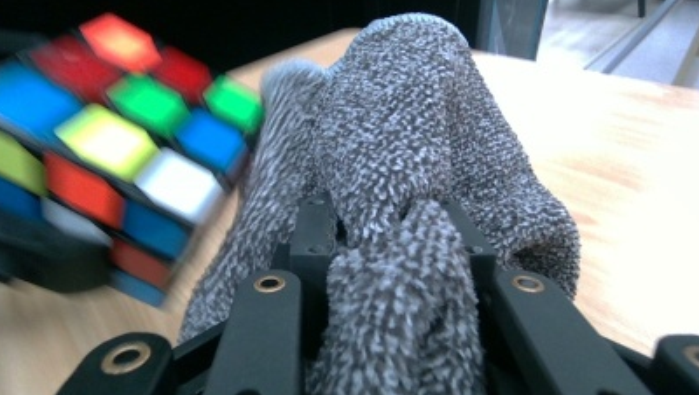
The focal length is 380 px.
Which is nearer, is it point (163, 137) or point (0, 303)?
point (163, 137)

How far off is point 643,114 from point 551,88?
3.49 inches

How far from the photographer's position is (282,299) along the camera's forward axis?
6.5 cm

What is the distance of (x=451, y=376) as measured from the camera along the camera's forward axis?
0.060m

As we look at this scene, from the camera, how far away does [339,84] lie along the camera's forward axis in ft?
0.346

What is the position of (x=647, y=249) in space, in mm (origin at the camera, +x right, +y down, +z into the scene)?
(174, 30, 222)

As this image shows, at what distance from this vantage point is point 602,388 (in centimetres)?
4.8

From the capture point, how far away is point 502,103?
38.4 centimetres

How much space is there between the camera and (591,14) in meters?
2.543

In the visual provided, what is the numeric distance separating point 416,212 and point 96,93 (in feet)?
0.279

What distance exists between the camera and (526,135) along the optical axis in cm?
33.3

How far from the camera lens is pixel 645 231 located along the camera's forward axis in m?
0.232

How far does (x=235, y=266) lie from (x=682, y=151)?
1.152 feet

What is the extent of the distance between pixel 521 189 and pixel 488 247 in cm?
3.9

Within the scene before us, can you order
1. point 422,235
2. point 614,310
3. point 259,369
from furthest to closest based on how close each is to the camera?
point 614,310, point 422,235, point 259,369

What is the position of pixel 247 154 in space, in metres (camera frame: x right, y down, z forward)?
(-0.029, -0.012, 0.109)

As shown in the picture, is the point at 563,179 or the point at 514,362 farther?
the point at 563,179

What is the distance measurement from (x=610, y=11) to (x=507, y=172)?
3245mm

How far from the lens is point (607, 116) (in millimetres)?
345

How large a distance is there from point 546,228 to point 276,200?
7.1cm

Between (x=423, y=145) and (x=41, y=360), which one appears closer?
(x=423, y=145)

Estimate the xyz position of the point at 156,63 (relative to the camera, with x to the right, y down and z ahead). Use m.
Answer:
(-0.057, -0.040, 0.111)

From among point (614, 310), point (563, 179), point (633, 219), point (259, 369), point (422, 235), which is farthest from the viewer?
point (563, 179)
